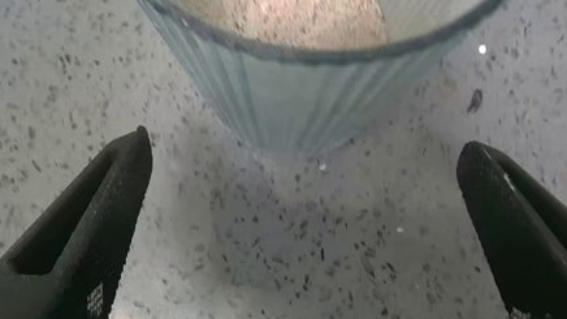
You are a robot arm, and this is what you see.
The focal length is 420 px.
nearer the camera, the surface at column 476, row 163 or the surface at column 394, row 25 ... surface at column 476, row 163
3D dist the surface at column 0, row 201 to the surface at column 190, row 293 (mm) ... 85
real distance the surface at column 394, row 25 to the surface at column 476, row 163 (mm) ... 60
